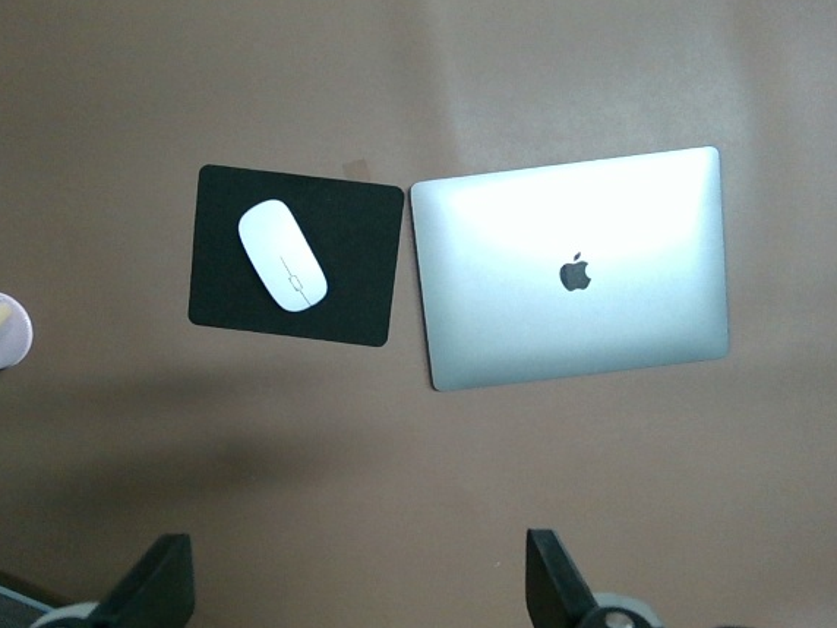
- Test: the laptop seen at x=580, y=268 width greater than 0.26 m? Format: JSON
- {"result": false}
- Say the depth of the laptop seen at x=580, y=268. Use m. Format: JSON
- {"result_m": 0.562}
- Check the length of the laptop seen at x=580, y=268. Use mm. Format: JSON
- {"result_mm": 302}
